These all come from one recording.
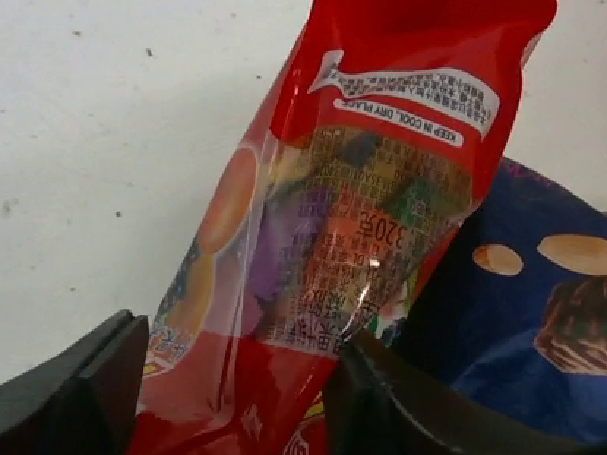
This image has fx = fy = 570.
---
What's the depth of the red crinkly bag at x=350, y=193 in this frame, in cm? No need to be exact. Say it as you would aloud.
thirteen centimetres
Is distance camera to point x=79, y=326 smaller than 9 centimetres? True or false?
false
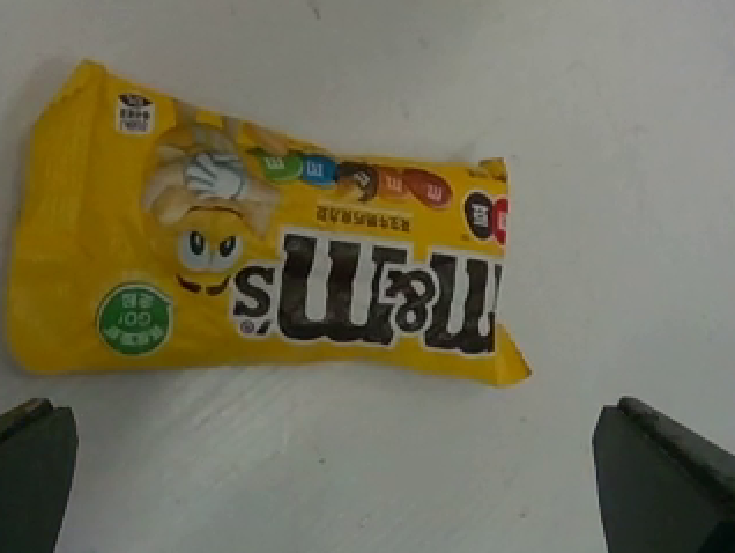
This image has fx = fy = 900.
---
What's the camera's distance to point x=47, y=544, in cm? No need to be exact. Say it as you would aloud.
fourteen centimetres
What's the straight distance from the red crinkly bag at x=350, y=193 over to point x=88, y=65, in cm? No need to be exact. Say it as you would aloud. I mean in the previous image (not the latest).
nineteen centimetres
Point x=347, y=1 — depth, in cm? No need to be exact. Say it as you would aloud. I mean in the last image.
twenty-four centimetres
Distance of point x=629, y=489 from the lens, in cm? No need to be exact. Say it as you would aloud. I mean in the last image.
thirteen centimetres
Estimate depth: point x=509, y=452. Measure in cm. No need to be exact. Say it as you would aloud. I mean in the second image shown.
twenty-seven centimetres
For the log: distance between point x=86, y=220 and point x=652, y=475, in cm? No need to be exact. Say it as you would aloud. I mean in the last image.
twelve centimetres
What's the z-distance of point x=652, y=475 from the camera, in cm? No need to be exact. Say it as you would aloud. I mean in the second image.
twelve centimetres
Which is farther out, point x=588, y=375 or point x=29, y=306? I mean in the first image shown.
point x=29, y=306
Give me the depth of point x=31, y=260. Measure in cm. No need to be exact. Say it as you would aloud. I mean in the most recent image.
eighteen centimetres
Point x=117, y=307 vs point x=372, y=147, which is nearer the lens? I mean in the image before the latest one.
point x=372, y=147
